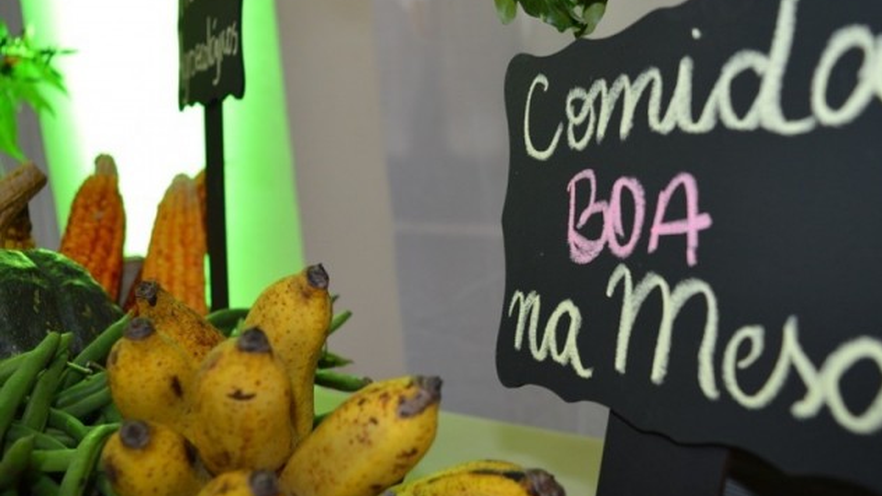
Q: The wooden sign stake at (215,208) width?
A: 14 millimeters
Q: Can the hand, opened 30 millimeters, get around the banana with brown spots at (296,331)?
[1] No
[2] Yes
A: [1] No
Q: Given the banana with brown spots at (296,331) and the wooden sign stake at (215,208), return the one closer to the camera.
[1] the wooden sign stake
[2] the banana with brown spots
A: [2] the banana with brown spots
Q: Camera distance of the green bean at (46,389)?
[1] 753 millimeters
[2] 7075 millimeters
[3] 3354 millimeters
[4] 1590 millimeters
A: [1] 753 millimeters
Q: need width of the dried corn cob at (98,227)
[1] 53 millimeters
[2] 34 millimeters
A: [1] 53 millimeters
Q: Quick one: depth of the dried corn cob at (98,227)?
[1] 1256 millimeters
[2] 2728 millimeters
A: [1] 1256 millimeters
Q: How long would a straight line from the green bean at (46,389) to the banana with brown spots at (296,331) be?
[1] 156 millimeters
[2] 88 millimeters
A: [1] 156 millimeters
